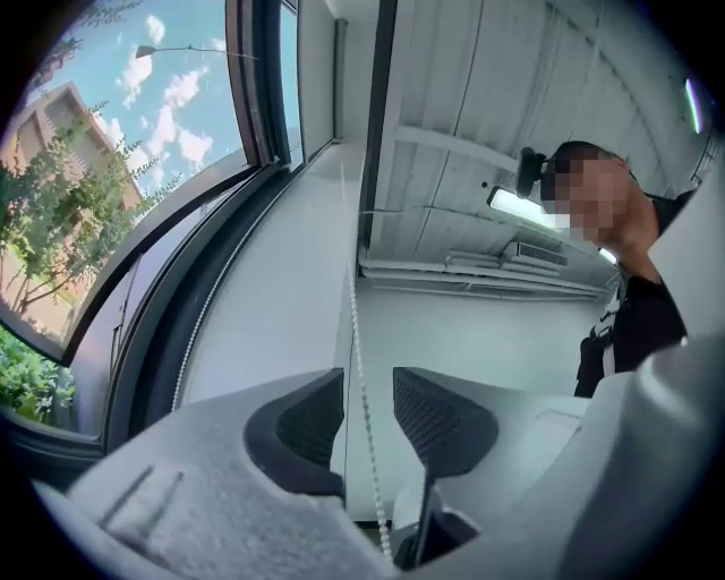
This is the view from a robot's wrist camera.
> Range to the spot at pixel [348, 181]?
approximately 502 mm
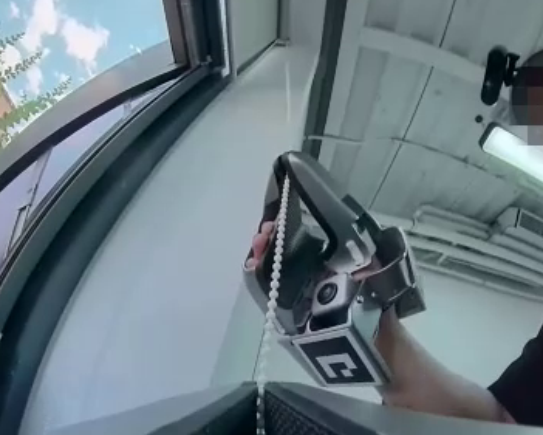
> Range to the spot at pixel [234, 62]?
approximately 670 mm
